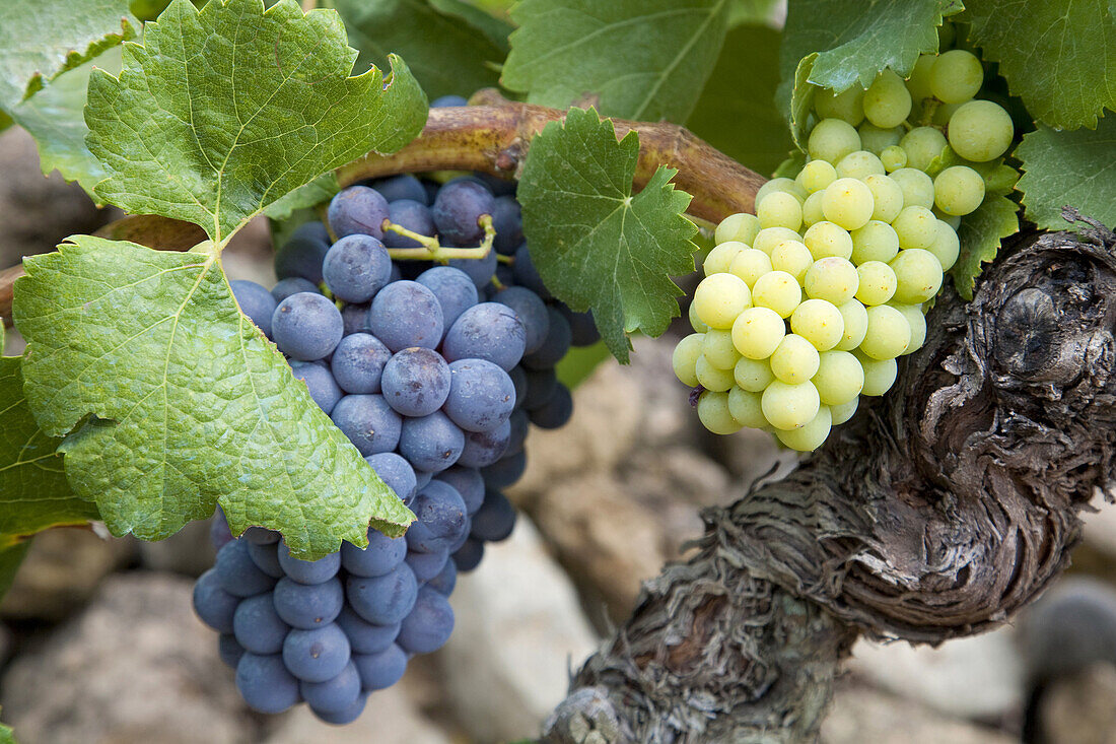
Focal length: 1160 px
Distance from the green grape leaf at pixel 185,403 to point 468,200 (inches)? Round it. About 3 in
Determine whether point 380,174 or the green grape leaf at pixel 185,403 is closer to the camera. The green grape leaf at pixel 185,403
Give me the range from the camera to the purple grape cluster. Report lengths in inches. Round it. About 11 in
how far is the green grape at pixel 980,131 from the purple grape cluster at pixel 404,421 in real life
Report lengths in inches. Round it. About 6 in
